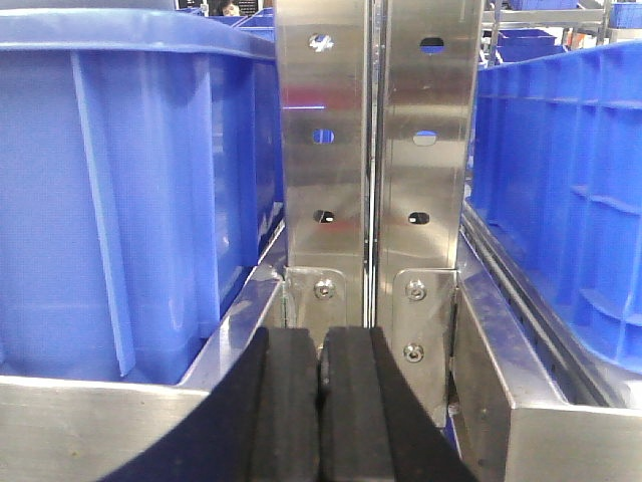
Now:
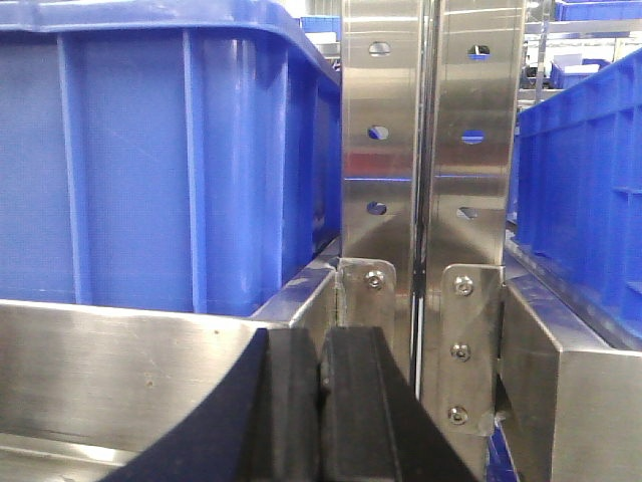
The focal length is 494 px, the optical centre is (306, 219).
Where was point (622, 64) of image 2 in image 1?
[586, 53]
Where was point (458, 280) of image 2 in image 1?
[411, 285]
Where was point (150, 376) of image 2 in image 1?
[74, 446]
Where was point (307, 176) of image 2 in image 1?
[246, 175]
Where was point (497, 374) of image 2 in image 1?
[449, 371]
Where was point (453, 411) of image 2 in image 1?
hidden
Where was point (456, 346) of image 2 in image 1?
[410, 347]
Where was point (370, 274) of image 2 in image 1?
[320, 284]
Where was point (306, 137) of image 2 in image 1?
[242, 133]
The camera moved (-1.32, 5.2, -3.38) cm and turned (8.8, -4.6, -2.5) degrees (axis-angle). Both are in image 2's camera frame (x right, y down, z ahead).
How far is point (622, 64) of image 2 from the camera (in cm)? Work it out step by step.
Match in image 1: (586, 53)
Lens distortion: small
With the camera's turn undone = (586, 53) rotated by (-8.8, 4.6, 2.5) degrees = (635, 141)
Disparity in y = 141 - 64 = 77 px
Pixels from centre = 141 - 219 = -78 px
Depth = (focal length * move down - pixels from centre * move ahead) / disparity = (494 * 5.2 - (-78) * (-3.38)) / 77 = (2568.8 - 263.64) / 77 = 2305.16 / 77 = 29.9 cm
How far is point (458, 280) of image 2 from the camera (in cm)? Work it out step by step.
Match in image 1: (411, 285)
Lens distortion: small
With the camera's turn undone = (411, 285) rotated by (-8.8, 4.6, 2.5) degrees = (453, 373)
Disparity in y = 373 - 280 = 93 px
Pixels from centre = 373 - 219 = 154 px
Depth = (focal length * move down - pixels from centre * move ahead) / disparity = (494 * 5.2 - 154 * (-3.38)) / 93 = (2568.8 - (-520.52)) / 93 = 3089.32 / 93 = 33.2 cm
